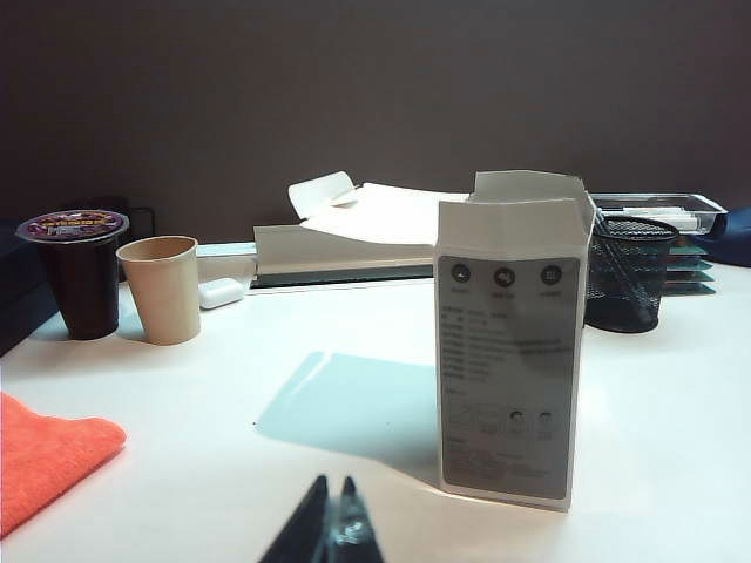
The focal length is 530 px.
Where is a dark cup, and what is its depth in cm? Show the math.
Position in the image: (76, 249)
Edges: (72, 211), (72, 338)
Apparent size = 338 - 211 = 127 px
Real size ≈ 12.9 cm
Depth = focal length · real size / apparent size = 530 · 12.9 / 127 = 53.8 cm
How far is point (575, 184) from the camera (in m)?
0.351
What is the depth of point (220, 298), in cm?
61.6
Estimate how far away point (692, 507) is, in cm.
32.6
